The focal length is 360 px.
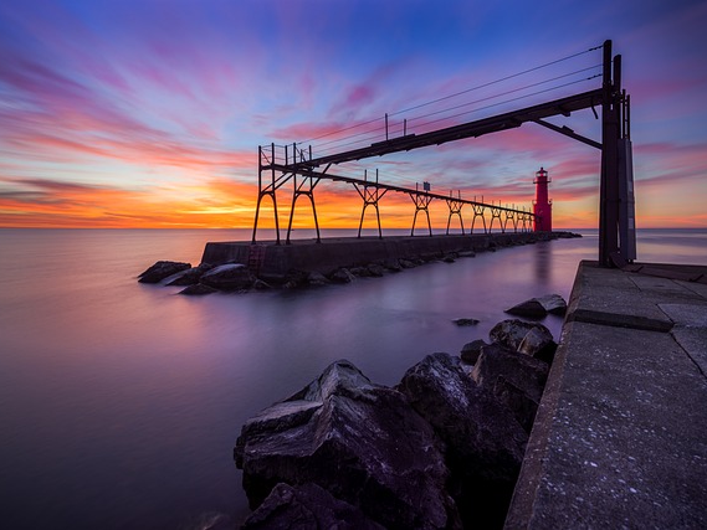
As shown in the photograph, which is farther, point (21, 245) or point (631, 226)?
point (21, 245)

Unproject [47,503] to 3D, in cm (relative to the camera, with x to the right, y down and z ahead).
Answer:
(-281, 220, 327)

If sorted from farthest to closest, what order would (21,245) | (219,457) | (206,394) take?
(21,245), (206,394), (219,457)

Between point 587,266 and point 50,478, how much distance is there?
34.7 feet

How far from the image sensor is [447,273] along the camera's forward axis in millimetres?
21038

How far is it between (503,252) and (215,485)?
135ft

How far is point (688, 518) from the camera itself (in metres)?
1.29

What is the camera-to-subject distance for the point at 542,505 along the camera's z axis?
1369 mm

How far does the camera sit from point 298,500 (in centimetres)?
205

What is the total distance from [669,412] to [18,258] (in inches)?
1717

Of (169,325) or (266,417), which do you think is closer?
(266,417)

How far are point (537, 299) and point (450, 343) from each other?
4223 mm

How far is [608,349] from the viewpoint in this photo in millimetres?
3033

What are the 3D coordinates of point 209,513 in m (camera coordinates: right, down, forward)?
(-1.25, 2.15, 3.08)

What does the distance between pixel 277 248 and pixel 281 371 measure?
10.1 metres

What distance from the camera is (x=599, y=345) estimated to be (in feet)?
10.3

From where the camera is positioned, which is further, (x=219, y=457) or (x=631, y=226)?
(x=631, y=226)

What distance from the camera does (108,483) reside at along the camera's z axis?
349 centimetres

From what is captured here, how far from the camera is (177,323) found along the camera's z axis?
10.0 metres

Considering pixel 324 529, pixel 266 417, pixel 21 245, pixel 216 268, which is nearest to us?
pixel 324 529

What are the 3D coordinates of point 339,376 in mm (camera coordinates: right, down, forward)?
(-141, 1155, 3657)

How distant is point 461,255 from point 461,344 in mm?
26666

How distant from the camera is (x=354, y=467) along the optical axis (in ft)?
7.82
